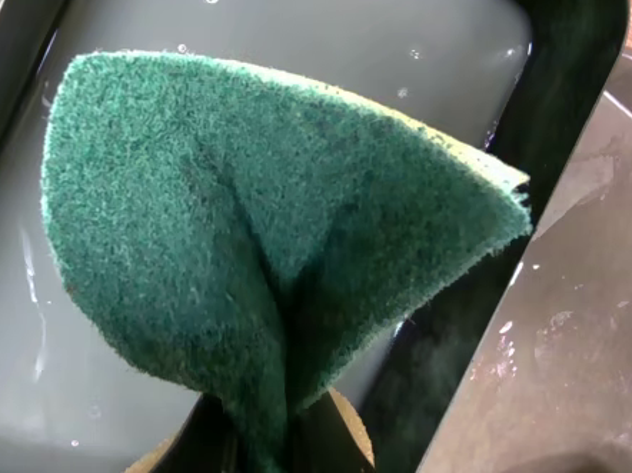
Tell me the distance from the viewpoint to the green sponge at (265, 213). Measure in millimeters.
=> About 79 mm
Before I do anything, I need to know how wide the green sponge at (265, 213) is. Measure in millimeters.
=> About 66 mm
